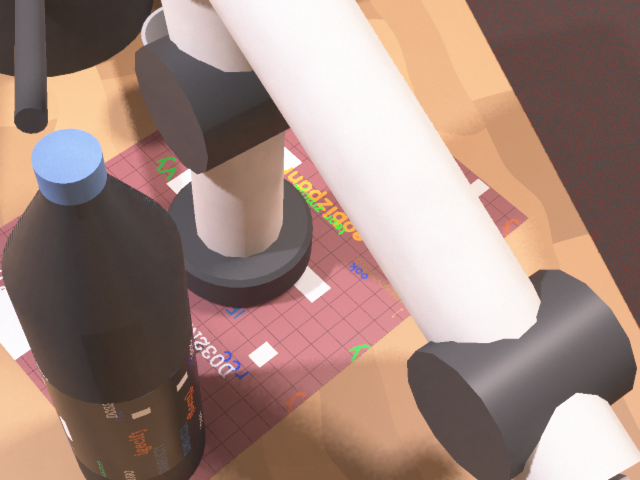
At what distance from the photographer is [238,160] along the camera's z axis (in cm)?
64.2

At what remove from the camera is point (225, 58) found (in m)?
0.58

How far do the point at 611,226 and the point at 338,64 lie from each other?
1.37 meters

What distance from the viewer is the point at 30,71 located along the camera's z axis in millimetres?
690

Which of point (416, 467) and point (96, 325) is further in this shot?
point (416, 467)

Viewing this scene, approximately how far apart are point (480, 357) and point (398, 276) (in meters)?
0.06

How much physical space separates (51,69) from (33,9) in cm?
12.3

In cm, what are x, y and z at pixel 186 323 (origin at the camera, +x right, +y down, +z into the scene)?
(-7.1, 4.5, 53.8)

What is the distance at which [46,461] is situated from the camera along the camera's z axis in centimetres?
67.9

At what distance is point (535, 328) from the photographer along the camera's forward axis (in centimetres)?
52.6

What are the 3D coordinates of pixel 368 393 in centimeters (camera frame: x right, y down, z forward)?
(3.5, 10.9, 71.8)

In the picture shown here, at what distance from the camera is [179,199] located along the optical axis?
2.500 ft

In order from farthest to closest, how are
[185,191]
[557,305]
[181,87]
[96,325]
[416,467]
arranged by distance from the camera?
[185,191] → [416,467] → [181,87] → [557,305] → [96,325]

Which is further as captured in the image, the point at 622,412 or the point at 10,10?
the point at 10,10

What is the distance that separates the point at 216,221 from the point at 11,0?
261 mm

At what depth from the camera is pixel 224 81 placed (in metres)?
0.58

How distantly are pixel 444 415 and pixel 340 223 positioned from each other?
10.85 inches

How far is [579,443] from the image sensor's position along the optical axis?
510 mm

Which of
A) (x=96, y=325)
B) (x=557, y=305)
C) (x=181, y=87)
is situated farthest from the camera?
(x=181, y=87)

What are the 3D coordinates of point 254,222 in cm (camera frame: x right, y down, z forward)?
(-4.6, -1.2, 70.4)

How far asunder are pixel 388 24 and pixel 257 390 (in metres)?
0.39

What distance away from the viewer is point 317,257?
0.78 meters
